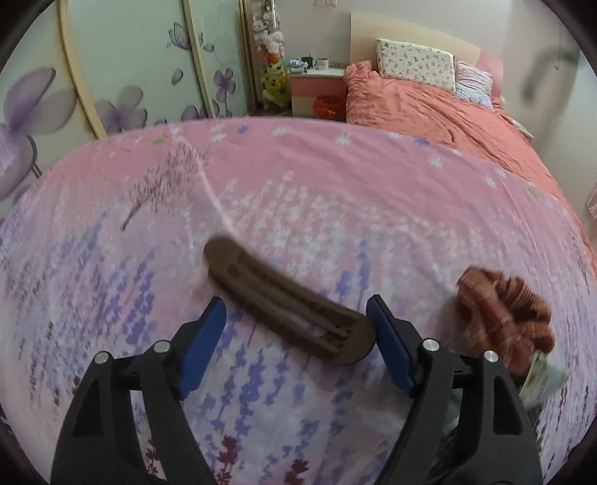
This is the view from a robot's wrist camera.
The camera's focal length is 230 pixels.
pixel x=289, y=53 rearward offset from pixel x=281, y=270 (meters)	1.305
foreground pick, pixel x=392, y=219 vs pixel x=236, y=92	pixel x=392, y=219
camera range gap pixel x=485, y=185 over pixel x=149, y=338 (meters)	0.074
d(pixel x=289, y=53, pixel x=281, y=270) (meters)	2.074
